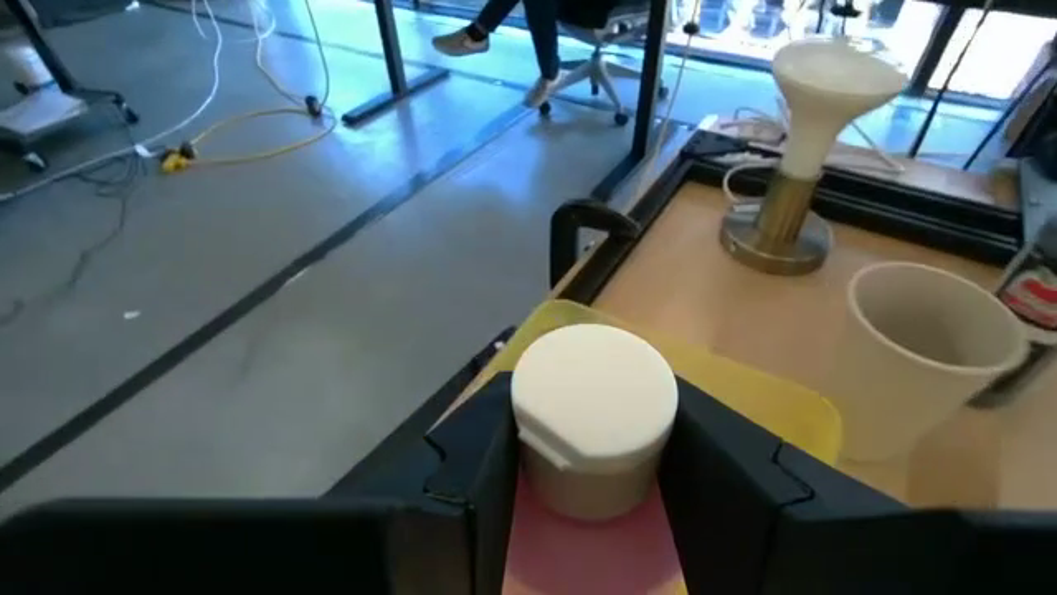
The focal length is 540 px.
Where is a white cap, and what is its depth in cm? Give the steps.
Pixel: (592, 385)
Opposite edges: (512, 398), (677, 398)
Apparent span = 677 - 512 = 165 px
True span ~ 2.7 cm
Distance from the camera = focal length * true span / apparent span = 540 * 2.7 / 165 = 8.8 cm
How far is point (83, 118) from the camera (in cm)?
262.7
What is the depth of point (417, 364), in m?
1.525
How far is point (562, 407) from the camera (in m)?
0.086
